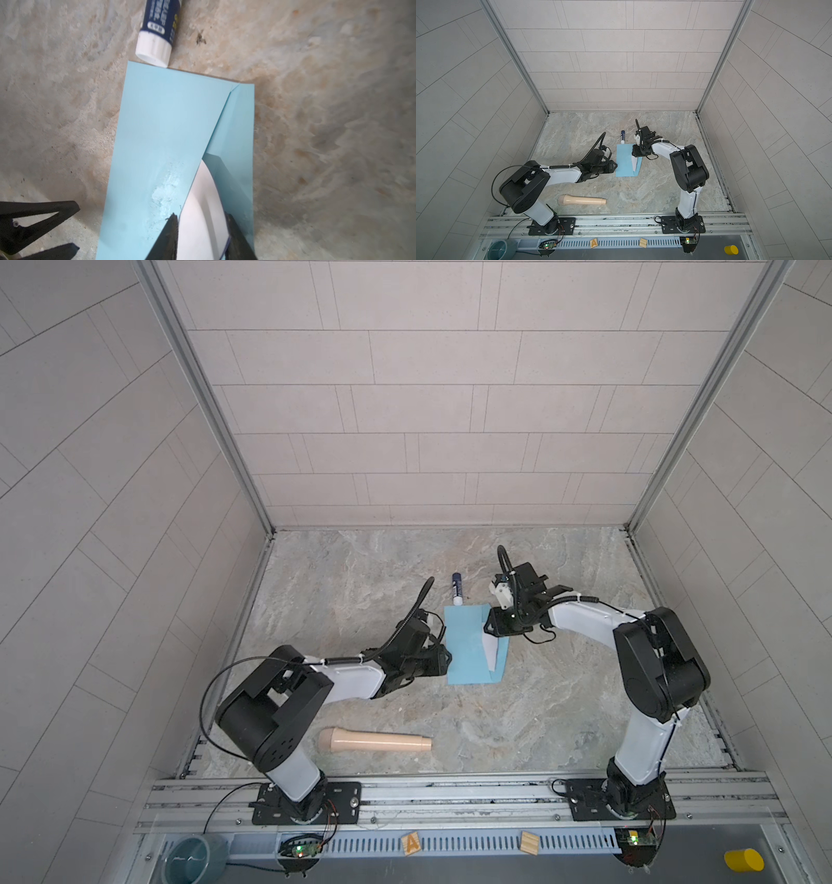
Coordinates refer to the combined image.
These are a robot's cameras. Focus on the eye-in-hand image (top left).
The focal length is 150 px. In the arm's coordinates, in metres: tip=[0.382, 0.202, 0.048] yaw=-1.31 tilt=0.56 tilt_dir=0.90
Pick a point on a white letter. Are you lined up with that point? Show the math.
White letter: pixel (202, 202)
Going straight down, the gripper lands at: (198, 223)
Error right in the image ≈ 0.000 m
Error up in the image ≈ 0.009 m
Image right, in the arm's axes = (cos(yaw), sin(yaw)) = (cos(-1.31), sin(-1.31)) = (0.258, -0.966)
Image up, in the arm's axes = (-sin(yaw), cos(yaw)) = (0.966, 0.258)
Move = error right * image right + error up * image up = 0.000 * (0.258, -0.966) + 0.009 * (0.966, 0.258) = (0.009, 0.002) m
Target = tip + move = (0.382, 0.202) + (0.009, 0.002) = (0.391, 0.204) m
Length of the move = sqrt(0.009^2 + 0.002^2) = 0.009 m
Lined up (within 0.02 m)? 0.009 < 0.02, so yes
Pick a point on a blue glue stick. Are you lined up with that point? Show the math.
Blue glue stick: pixel (157, 34)
Going straight down, the gripper lands at: (198, 223)
Error right in the image ≈ -0.031 m
Error up in the image ≈ 0.120 m
Image right, in the arm's axes = (cos(yaw), sin(yaw)) = (cos(-1.31), sin(-1.31)) = (0.258, -0.966)
Image up, in the arm's axes = (-sin(yaw), cos(yaw)) = (0.966, 0.258)
Move = error right * image right + error up * image up = -0.031 * (0.258, -0.966) + 0.120 * (0.966, 0.258) = (0.108, 0.061) m
Target = tip + move = (0.382, 0.202) + (0.108, 0.061) = (0.490, 0.263) m
Length of the move = sqrt(0.108^2 + 0.061^2) = 0.124 m
Lined up (within 0.02 m)? 0.124 >= 0.02, so no
